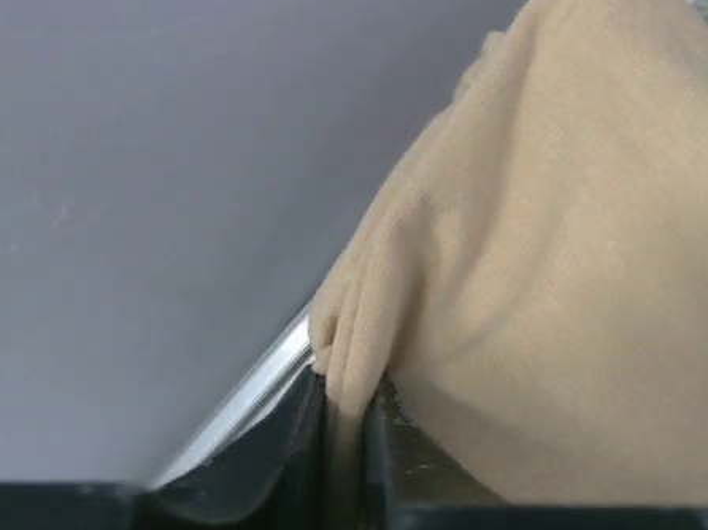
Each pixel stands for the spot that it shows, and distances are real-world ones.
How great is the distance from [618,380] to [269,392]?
0.14 metres

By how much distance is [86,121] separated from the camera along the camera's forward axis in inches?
5.95

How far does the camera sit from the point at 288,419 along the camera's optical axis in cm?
10.7

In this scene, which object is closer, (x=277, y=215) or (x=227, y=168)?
(x=227, y=168)

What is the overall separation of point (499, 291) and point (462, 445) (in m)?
0.04

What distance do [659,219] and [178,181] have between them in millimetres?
127

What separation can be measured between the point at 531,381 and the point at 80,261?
12.7 cm

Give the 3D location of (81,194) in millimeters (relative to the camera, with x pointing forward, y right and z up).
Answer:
(164, -70, 18)

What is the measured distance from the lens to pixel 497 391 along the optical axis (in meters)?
0.15

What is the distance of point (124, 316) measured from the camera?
0.671 ft

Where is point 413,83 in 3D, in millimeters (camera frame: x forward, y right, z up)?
(208, 20, 59)

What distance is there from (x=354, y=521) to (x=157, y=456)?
6.85 inches

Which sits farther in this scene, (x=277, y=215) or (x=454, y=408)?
(x=277, y=215)

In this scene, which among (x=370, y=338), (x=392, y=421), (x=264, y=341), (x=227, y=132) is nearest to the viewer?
(x=392, y=421)

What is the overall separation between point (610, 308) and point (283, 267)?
0.13 metres

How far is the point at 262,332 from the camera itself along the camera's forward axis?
25.3cm

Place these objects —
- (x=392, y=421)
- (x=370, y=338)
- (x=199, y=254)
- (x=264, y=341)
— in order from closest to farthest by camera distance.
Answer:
(x=392, y=421)
(x=370, y=338)
(x=199, y=254)
(x=264, y=341)

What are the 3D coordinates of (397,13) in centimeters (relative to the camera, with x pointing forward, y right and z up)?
(18.4, 1.3, 7.2)

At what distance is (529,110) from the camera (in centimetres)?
15.1

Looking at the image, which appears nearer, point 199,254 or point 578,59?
point 578,59

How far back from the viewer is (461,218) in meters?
0.15

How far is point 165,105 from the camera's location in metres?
0.16

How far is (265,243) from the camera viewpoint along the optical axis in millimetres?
220
